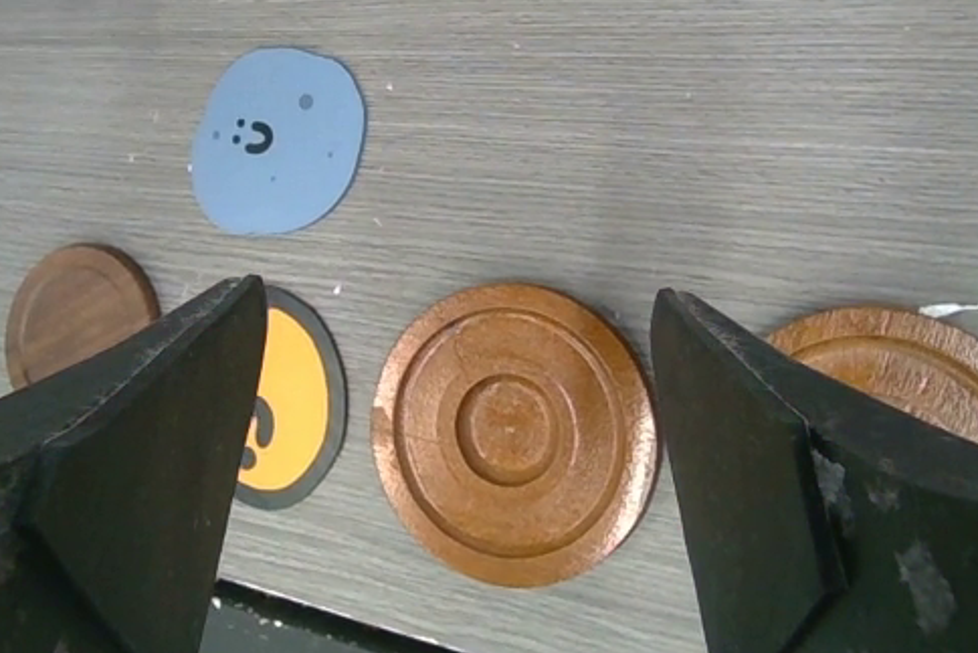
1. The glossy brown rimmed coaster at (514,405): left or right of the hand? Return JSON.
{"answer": "right"}
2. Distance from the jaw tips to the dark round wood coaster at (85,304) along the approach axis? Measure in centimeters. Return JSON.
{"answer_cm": 13.7}
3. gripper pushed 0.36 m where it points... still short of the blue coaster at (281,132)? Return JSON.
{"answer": false}
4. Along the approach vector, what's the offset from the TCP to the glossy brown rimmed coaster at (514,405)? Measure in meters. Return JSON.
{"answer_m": 0.066}
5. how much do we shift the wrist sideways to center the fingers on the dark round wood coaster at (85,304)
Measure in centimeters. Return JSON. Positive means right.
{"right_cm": -17.3}
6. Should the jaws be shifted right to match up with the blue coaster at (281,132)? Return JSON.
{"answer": false}
